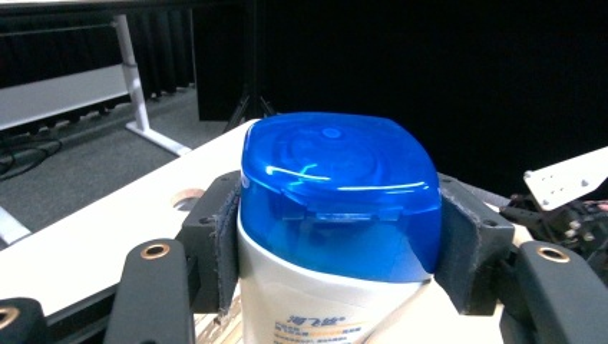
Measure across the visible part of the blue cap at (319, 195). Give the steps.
True size: about 4.8 cm
Endpoints: (241, 193), (439, 200)
Apparent size = sqrt((439 - 241)^2 + (200 - 193)^2) = 198 px
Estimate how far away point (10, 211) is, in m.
1.212
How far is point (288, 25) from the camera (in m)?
1.181
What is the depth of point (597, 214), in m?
0.273
